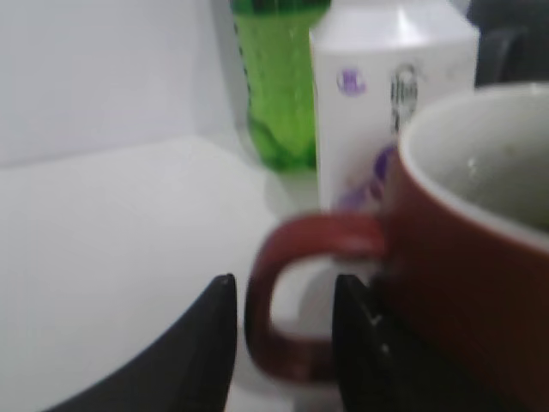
Question: I need the depth offset of the point at (234, 143) relative to the point at (534, 265), please.
a) 0.15 m
b) 0.22 m
Answer: b) 0.22 m

Question: From this vantage point, how far off is the point at (268, 21)?
a) 0.10 m
b) 0.43 m
c) 0.20 m
Answer: c) 0.20 m

Question: What is the distance between the camera and the point at (33, 123)?
a) 0.28 m
b) 0.14 m
c) 0.57 m
d) 1.15 m
Answer: a) 0.28 m

Question: Distance of the point at (274, 312) from camera < 0.26 m?
a) No
b) Yes
Answer: b) Yes

Question: The point at (52, 227) is how far from the camera?
a) 0.51 m
b) 0.15 m
c) 0.34 m
d) 0.23 m
Answer: d) 0.23 m

